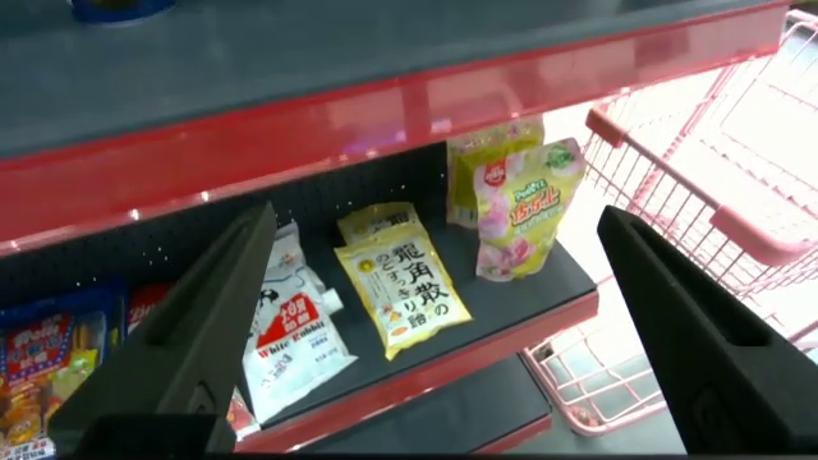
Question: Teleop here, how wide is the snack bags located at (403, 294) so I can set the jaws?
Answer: 131 mm.

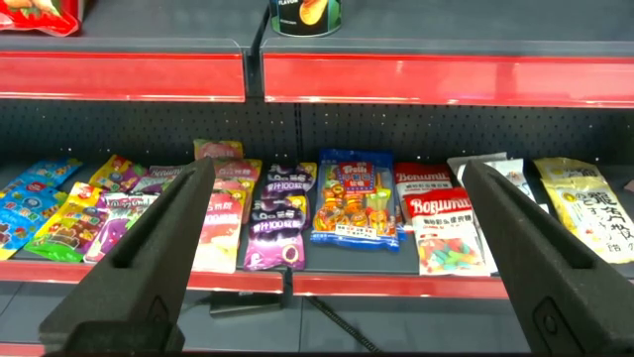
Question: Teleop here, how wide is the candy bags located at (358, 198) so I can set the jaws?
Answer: 159 mm.

